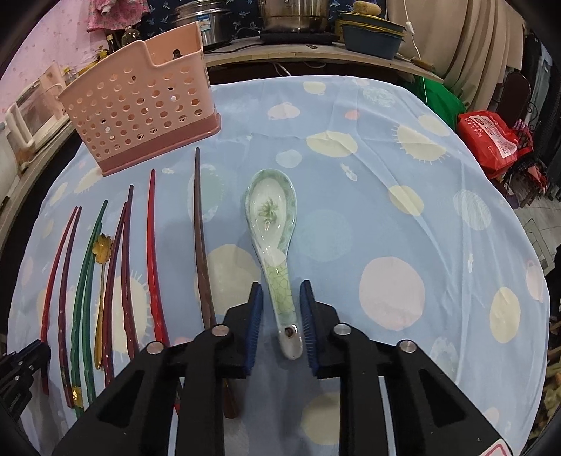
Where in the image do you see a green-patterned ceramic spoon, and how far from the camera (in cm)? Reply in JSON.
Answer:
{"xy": [272, 242], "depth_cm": 13.9}

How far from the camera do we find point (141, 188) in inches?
7.52

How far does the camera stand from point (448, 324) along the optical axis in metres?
0.102

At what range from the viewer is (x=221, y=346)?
71 millimetres

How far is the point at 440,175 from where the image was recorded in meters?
0.169

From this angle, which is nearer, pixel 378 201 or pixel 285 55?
pixel 378 201

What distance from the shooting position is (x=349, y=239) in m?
0.143

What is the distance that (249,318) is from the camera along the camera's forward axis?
0.087 metres

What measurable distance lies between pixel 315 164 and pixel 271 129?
0.257 feet

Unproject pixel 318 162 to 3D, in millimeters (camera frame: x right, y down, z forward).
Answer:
(33, -66, 186)

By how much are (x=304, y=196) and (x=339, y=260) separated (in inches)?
2.29

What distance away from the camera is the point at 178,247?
14.9cm

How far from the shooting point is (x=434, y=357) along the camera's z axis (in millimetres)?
93

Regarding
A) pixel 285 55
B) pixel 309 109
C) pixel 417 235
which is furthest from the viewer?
pixel 285 55

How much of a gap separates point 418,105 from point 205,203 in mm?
344

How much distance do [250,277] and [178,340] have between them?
6.3 centimetres

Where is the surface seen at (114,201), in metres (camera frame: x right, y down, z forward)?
(-0.186, -0.038, 0.186)

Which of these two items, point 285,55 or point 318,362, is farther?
point 285,55
